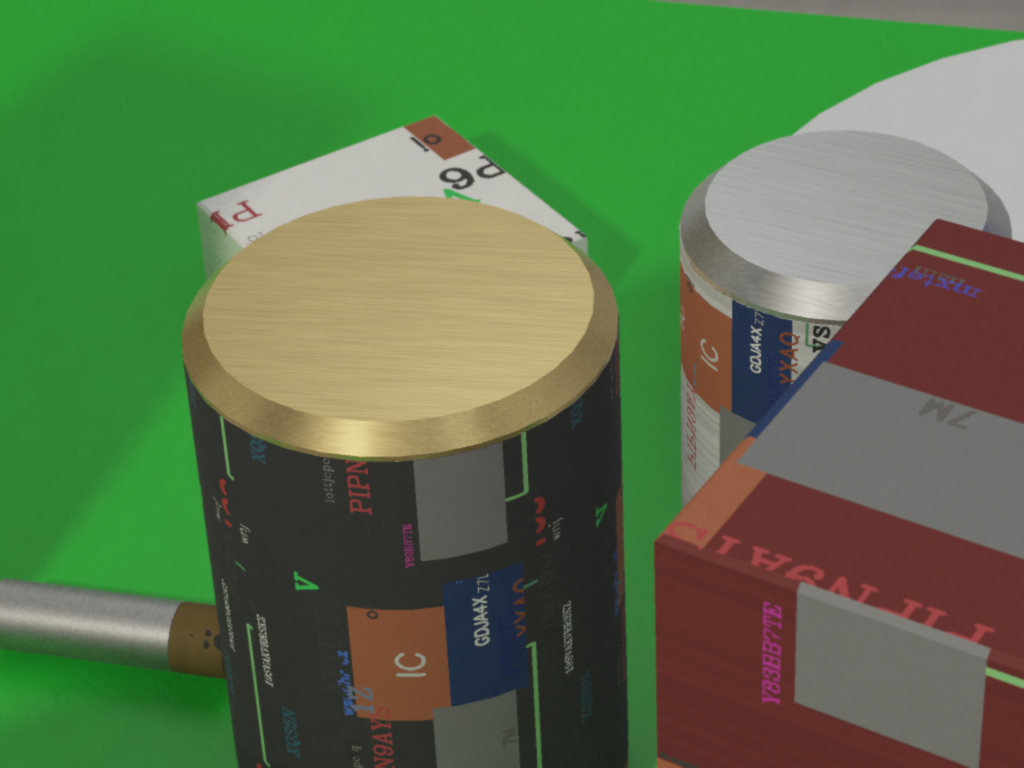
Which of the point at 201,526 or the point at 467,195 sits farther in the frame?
the point at 467,195

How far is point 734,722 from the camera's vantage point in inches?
11.95

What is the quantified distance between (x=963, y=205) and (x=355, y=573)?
0.379 feet

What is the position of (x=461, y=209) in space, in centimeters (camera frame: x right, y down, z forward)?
(-0.9, -3.1, 50.9)

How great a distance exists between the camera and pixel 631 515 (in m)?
0.612

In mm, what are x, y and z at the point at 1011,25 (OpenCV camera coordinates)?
(425, -305, 2456)

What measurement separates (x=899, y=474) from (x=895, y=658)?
2.4 cm

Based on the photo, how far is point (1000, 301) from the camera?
32.5 cm

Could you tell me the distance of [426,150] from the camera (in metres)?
0.685

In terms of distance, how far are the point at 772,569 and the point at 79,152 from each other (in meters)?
0.476

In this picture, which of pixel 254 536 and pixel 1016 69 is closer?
pixel 254 536

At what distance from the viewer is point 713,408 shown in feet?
1.533

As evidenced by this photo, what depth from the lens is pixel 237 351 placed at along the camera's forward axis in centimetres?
47.7

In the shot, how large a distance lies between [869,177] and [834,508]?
0.585ft

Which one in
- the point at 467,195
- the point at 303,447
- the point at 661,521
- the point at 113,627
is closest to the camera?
the point at 303,447

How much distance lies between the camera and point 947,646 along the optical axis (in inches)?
11.06

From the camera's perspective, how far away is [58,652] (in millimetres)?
577
